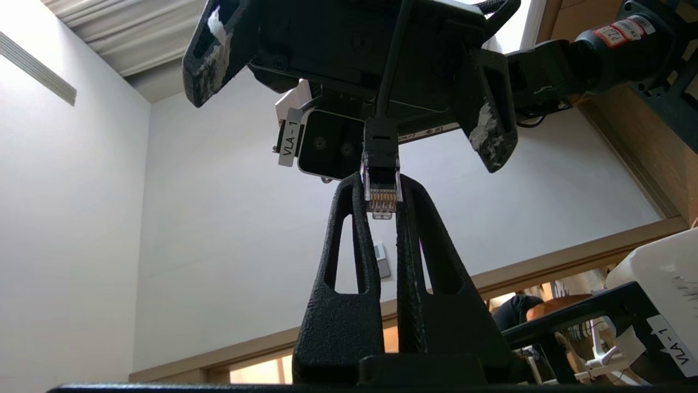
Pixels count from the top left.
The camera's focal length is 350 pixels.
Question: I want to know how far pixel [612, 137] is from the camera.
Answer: approximately 1.70 m

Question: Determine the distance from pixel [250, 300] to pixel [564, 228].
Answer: approximately 1.53 m

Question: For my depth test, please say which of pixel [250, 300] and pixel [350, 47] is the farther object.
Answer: pixel [250, 300]

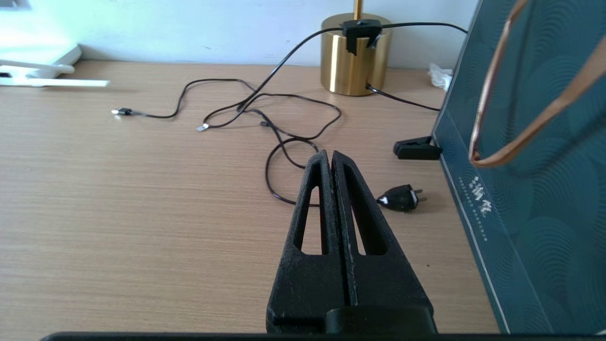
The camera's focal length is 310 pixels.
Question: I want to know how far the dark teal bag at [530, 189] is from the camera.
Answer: approximately 0.25 m

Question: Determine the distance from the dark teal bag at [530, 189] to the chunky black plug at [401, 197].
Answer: approximately 0.13 m

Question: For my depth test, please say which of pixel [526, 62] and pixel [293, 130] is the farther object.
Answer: pixel [293, 130]

